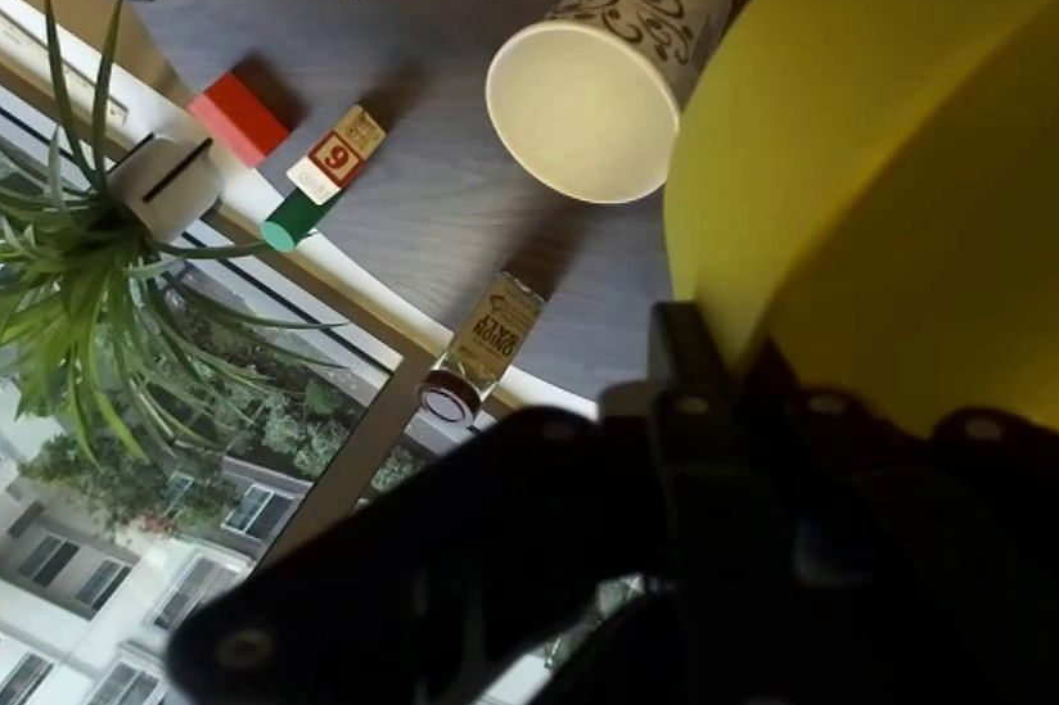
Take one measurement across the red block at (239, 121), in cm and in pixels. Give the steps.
Actual span ≈ 5.9 cm
Endpoints: (208, 88), (269, 153)
Apparent span = sqrt((269 - 208)^2 + (153 - 88)^2) = 89 px
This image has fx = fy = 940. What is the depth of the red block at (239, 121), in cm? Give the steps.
Depth = focal length * actual span / apparent span = 940 * 5.9 / 89 = 62.3 cm
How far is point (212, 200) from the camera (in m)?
1.079
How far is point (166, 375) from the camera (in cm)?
101.5
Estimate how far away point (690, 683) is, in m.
0.072
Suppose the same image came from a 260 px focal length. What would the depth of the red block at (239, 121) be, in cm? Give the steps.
Depth = focal length * actual span / apparent span = 260 * 5.9 / 89 = 17.2 cm
